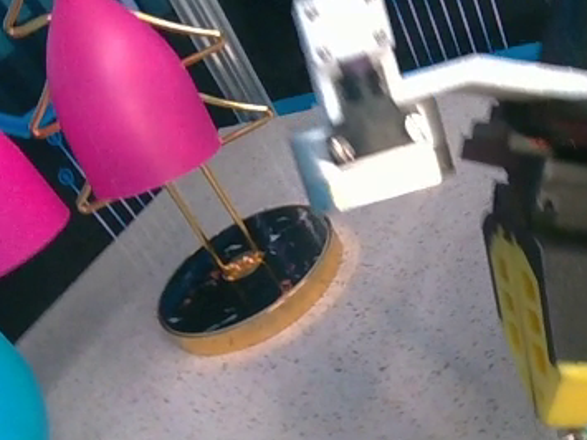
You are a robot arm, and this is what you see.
**the depth at the surface at (268, 181)?
A) 26.8 in B) 15.3 in**
A)

**Tell me how far into the scene the surface at (73, 149) sits, measured from the camera.
A) 7.7 in B) 10.8 in C) 21.2 in D) 15.1 in**
D)

**Which sits further from the lens, the surface at (255, 214) or the surface at (265, 171)?
A) the surface at (265, 171) B) the surface at (255, 214)**
A)

**In this picture, how far from the camera is the surface at (197, 435)?
A) 33.2 in B) 8.0 in C) 16.3 in**
C)

**Depth of the surface at (253, 326) from the viewer?
A) 12.1 in B) 18.0 in**
B)

**Depth of the surface at (108, 318) from the viewer?
A) 16.4 in B) 7.8 in C) 23.7 in D) 11.3 in**
C)

